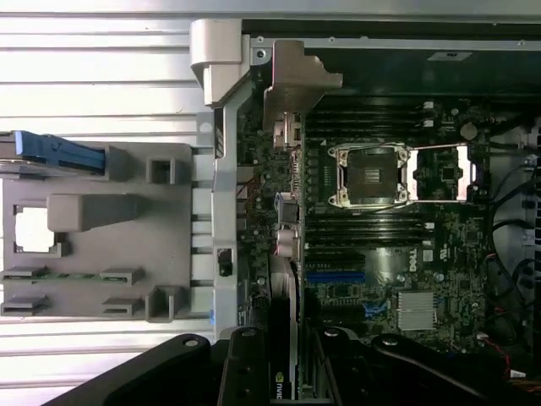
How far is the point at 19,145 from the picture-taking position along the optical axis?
0.228m

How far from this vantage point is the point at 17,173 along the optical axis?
340 millimetres

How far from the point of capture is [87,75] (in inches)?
15.23

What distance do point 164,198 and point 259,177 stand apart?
11.5 centimetres

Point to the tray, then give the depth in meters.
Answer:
(169,219), 0.391 meters

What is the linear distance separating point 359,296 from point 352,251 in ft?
0.178

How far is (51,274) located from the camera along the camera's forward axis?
0.378m

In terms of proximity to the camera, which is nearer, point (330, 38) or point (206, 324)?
point (330, 38)

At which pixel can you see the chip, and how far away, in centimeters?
[32, 227], 37.0 centimeters

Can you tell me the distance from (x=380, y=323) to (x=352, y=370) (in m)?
0.342

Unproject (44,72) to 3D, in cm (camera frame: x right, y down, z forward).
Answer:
(-26.4, -15.8, 38.6)

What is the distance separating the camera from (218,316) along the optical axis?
0.765 ft

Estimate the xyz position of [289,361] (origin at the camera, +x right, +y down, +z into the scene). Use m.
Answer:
(0.008, 0.062, 0.133)

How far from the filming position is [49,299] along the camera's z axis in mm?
388

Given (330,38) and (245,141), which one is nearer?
(330,38)

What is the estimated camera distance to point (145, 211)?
0.389 m

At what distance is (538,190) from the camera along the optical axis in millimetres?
390

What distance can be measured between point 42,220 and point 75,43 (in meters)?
0.208
